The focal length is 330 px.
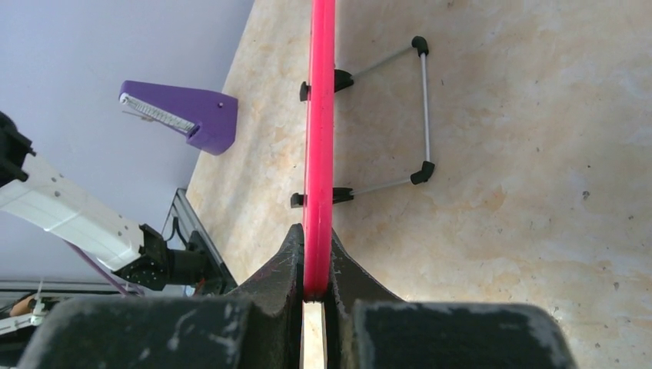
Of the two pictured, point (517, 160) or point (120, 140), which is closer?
point (517, 160)

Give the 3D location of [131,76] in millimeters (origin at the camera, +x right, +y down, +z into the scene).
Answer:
(-421, -238, 710)

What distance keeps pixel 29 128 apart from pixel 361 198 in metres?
0.70

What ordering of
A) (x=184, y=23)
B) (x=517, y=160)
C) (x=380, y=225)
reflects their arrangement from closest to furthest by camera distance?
(x=517, y=160), (x=380, y=225), (x=184, y=23)

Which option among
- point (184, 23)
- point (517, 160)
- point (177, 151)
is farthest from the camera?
point (177, 151)

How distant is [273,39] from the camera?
0.62 metres

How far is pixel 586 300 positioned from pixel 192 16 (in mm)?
832

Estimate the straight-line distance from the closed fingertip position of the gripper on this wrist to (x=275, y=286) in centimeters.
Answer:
6.8

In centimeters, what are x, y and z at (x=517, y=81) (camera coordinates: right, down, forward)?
(15.2, -8.4, 26.1)

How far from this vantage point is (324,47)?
9.7 cm

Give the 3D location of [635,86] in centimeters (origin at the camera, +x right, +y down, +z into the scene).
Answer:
(19.4, -6.3, 20.6)

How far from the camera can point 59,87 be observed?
2.138 ft

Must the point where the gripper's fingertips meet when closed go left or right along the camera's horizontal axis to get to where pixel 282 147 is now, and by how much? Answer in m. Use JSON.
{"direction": "left", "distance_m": 0.063}

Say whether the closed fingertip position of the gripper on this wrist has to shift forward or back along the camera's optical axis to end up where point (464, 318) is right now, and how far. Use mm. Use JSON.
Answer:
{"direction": "back", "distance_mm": 116}

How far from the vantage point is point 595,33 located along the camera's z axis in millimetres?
228

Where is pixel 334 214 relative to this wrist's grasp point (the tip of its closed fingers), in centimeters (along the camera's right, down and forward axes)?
(1.3, 1.2, 24.3)

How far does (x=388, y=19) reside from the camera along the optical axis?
1.280 ft

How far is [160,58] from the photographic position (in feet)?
2.39

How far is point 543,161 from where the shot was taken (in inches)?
9.30

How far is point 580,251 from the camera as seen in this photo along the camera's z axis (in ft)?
0.69

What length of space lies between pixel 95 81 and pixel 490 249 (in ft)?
2.58

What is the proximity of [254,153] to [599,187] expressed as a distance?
48.1 cm

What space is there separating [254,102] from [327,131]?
1.846ft

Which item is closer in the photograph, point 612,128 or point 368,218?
point 612,128

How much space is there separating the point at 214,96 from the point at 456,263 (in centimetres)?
55.6

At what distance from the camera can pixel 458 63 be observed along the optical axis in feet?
1.00

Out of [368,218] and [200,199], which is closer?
[368,218]
